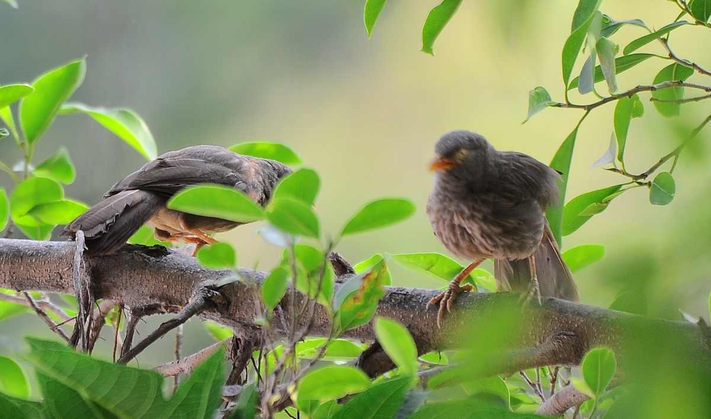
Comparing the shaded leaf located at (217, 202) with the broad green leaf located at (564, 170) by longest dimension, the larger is the broad green leaf.
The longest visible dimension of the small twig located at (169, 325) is 9.5 cm.
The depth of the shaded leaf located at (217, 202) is 58.1 cm.
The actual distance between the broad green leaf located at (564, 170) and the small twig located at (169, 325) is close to 36.7 cm.
